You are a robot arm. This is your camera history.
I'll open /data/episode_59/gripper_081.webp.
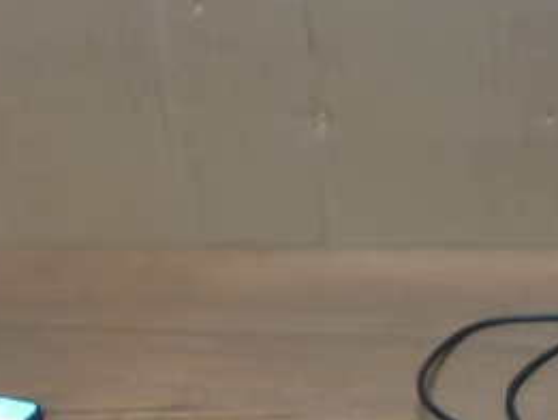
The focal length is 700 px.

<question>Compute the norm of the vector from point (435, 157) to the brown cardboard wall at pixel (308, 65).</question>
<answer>5.3 inches.</answer>
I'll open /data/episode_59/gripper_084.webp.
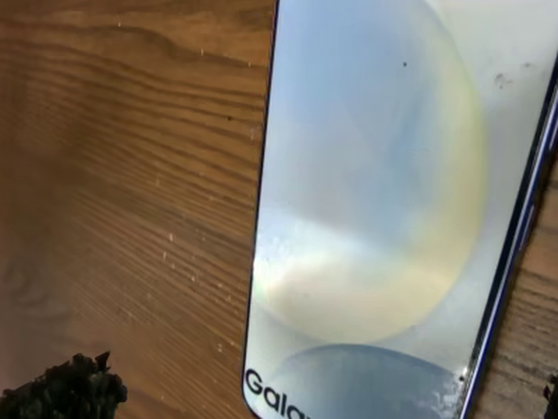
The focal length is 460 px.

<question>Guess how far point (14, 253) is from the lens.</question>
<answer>13.3 inches.</answer>
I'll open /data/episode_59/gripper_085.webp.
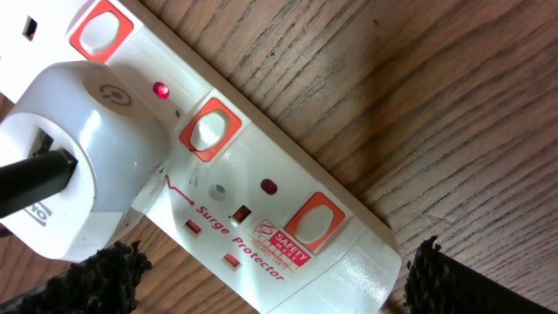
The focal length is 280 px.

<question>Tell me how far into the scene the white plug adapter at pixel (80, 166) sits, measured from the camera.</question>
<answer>3.1 inches.</answer>
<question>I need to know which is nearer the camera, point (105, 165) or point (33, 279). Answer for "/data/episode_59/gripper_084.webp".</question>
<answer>Point (105, 165).</answer>
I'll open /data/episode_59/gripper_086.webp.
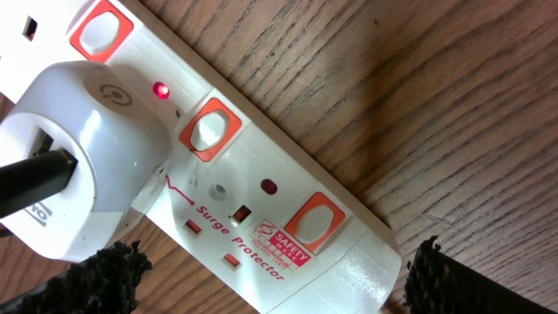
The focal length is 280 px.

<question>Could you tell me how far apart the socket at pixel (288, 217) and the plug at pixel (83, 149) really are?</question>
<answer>2.9 inches.</answer>
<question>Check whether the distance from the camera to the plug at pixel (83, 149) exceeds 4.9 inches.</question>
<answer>No.</answer>
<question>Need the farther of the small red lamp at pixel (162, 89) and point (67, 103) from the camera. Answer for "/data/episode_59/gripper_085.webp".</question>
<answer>The small red lamp at pixel (162, 89).</answer>
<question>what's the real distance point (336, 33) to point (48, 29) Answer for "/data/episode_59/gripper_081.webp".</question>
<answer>10.7 inches.</answer>
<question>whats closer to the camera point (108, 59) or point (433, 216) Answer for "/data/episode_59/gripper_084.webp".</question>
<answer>Point (433, 216).</answer>
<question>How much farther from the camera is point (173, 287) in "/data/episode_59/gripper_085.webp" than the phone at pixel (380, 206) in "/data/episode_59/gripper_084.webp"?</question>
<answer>2.6 inches.</answer>
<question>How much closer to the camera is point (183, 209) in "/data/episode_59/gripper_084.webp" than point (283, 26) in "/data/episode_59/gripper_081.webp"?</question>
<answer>16.6 inches.</answer>
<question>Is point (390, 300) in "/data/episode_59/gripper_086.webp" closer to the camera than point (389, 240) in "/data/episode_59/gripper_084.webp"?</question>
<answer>No.</answer>
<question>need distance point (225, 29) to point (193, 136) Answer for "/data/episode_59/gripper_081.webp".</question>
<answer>4.0 inches.</answer>
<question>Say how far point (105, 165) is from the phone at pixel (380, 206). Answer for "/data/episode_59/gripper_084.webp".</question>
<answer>6.0 inches.</answer>
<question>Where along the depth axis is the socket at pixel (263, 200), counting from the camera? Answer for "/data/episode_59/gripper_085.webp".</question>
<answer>4.4 inches.</answer>
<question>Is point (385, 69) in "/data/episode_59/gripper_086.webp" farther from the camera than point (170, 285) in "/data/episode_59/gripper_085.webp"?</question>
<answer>No.</answer>
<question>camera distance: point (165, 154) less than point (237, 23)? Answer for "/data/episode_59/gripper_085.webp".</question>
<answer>Yes.</answer>
